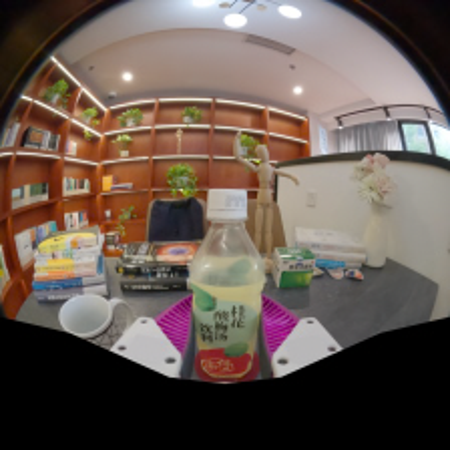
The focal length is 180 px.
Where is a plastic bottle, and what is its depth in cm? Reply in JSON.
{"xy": [228, 278], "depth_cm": 9.9}
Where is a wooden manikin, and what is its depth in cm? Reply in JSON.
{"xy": [264, 203], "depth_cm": 42.8}
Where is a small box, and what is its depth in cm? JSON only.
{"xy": [288, 260], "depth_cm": 35.3}
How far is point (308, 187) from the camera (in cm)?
98.7
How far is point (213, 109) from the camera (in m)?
2.091
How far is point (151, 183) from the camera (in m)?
2.192
